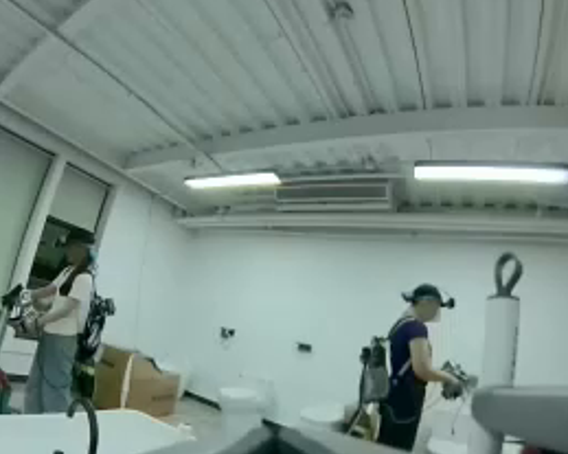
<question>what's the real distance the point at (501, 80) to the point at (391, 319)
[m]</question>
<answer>2.411 m.</answer>
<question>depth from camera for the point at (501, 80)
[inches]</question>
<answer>71.5 in.</answer>
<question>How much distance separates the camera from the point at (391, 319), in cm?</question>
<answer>329.7 cm.</answer>
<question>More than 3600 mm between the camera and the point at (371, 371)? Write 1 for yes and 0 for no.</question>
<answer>0</answer>
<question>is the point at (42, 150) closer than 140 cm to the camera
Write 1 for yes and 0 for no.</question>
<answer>0</answer>
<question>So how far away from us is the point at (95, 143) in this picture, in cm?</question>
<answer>332.8 cm.</answer>
